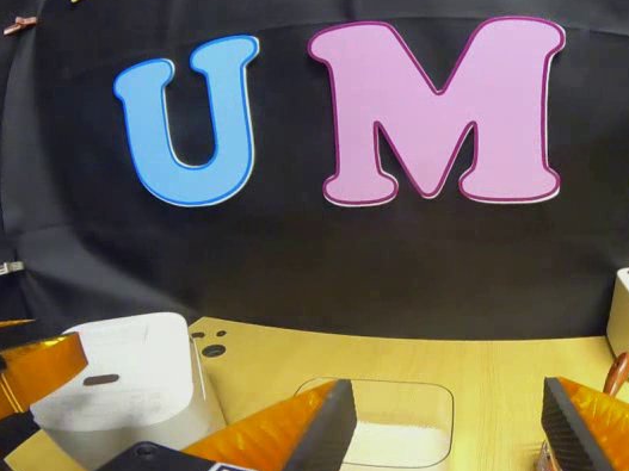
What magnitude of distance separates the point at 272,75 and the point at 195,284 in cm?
52.2

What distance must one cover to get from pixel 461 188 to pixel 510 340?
381 mm

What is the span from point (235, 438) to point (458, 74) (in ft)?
1.680

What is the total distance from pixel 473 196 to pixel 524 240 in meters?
0.130

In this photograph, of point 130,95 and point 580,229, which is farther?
point 130,95

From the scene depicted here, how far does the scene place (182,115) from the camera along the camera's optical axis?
23.57 inches

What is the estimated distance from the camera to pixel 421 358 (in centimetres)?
66.5

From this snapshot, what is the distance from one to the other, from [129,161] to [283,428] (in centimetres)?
69.3

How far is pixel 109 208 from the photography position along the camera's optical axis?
739 millimetres

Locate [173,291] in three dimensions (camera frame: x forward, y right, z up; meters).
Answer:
(0.857, -0.340, -0.145)

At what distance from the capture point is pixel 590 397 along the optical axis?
9.6 centimetres

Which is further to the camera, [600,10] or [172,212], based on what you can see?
[172,212]

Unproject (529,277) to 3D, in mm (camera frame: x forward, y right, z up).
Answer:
(579, 363, -86)

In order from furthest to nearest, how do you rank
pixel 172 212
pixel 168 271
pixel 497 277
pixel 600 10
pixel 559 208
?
pixel 168 271 > pixel 172 212 > pixel 497 277 > pixel 559 208 > pixel 600 10

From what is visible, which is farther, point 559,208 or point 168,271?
point 168,271

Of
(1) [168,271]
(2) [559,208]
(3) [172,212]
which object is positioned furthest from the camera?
(1) [168,271]

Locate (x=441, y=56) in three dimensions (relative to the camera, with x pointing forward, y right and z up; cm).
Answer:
(44.5, 15.4, 27.6)

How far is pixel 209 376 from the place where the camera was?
2.240 feet

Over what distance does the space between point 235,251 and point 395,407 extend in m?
0.429

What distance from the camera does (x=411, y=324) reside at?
2.317ft

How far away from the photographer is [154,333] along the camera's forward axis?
0.495 metres

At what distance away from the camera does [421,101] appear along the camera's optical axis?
1.564 feet

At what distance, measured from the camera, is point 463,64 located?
0.439m
